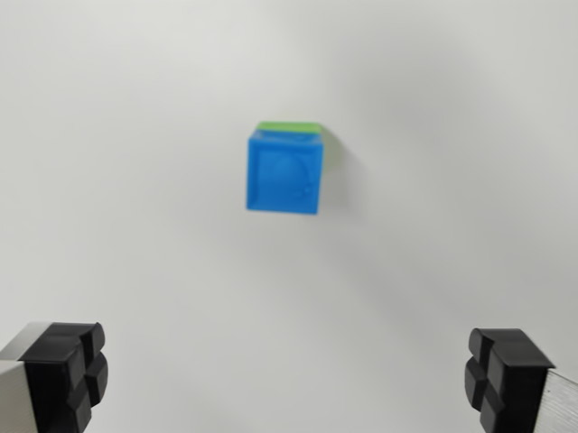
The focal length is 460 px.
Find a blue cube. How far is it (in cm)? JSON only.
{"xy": [285, 158], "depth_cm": 33.1}
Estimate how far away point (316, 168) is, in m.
0.332
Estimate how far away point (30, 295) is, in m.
0.473
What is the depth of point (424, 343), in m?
0.495
